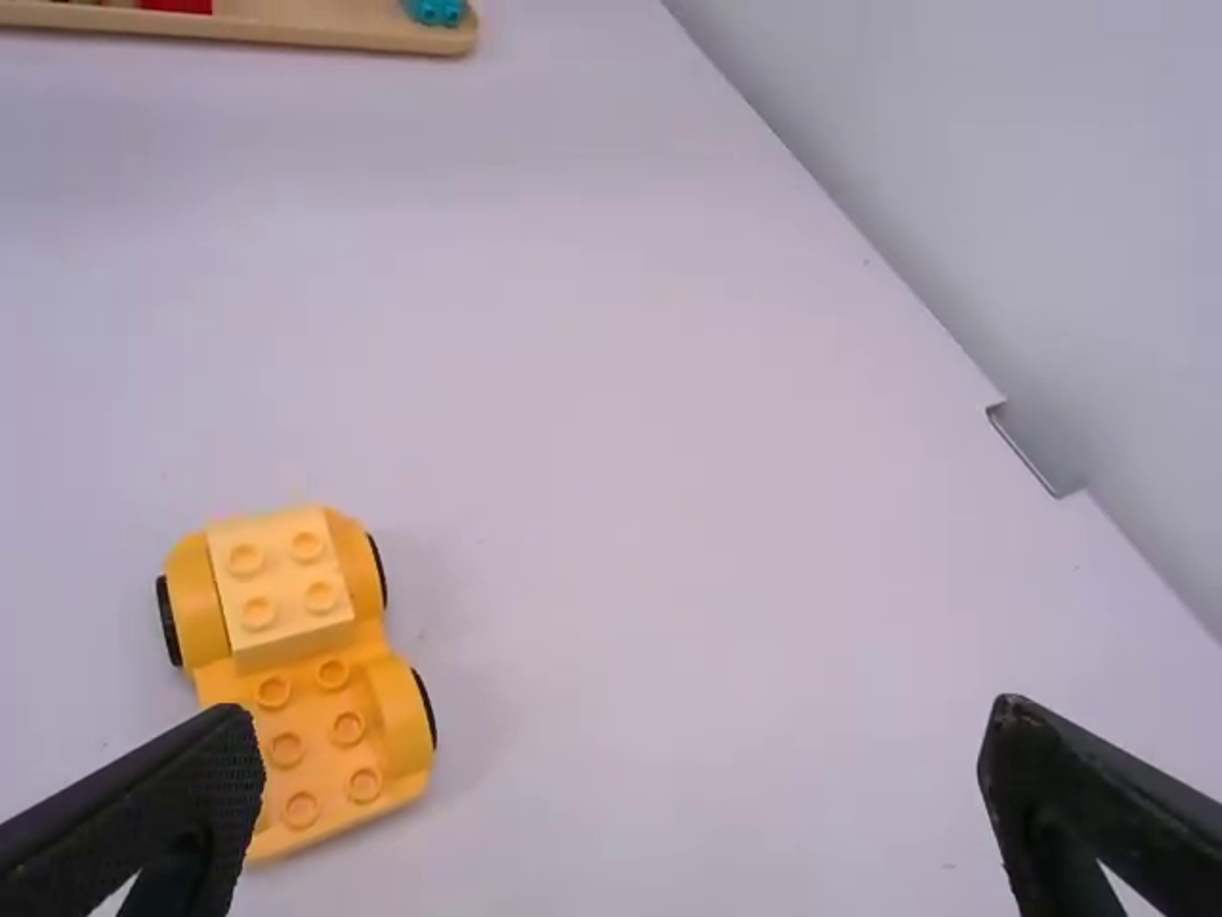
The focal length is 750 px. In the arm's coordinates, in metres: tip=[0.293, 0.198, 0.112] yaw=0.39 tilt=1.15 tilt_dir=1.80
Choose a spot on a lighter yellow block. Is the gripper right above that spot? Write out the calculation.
Lighter yellow block: at (283, 583)
Going straight down, the gripper lands at: (438, 910)
Error right in the image ≈ -0.059 m
Error up in the image ≈ 0.071 m
Image right, in the arm's axes = (cos(yaw), sin(yaw)) = (cos(0.39), sin(0.39)) = (0.925, 0.380)
Image up, in the arm's axes = (-sin(yaw), cos(yaw)) = (-0.380, 0.925)
Move = error right × image right + error up × image up = -0.059 × (0.925, 0.380) + 0.071 × (-0.380, 0.925) = (-0.082, 0.043) m
New position = tip + move = (0.293, 0.198) + (-0.082, 0.043) = (0.211, 0.241) m
Distance to move = √((-0.082)² + 0.043²) = 0.093 m
Lined up (within 0.02 m)? 0.093 ≥ 0.02, so no
